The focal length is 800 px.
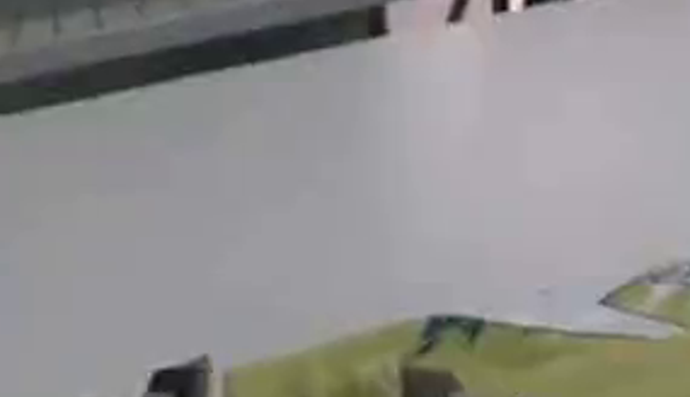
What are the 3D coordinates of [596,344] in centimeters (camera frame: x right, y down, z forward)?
(8.2, 4.8, 27.6)

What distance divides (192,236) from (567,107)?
0.780ft

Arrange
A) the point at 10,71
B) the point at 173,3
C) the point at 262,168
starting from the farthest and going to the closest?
the point at 173,3 → the point at 10,71 → the point at 262,168

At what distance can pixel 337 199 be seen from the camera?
1.339 ft

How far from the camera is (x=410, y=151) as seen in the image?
1.478ft

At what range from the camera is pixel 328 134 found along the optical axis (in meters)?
0.481

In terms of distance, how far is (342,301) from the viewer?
32.9 cm

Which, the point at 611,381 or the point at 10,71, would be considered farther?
the point at 10,71

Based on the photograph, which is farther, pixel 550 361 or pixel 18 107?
pixel 18 107

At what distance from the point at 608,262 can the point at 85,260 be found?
0.234 m

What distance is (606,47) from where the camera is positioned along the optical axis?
573 millimetres

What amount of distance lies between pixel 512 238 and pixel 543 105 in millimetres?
156

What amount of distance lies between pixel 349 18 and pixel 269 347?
116.8cm

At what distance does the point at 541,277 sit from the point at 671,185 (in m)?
0.101

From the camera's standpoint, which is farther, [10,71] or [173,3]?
[173,3]

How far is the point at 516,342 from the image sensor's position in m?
0.279

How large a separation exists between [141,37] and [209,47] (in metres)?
0.356

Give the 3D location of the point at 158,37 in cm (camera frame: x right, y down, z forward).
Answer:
(-24.3, -20.9, 101.4)

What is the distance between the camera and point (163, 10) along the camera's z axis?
3.446ft

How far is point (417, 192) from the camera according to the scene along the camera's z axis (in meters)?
0.407

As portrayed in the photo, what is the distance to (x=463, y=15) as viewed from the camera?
1.521m

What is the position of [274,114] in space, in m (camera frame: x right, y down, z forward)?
(-0.047, -0.054, 0.517)

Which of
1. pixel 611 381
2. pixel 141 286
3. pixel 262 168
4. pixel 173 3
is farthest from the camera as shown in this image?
pixel 173 3
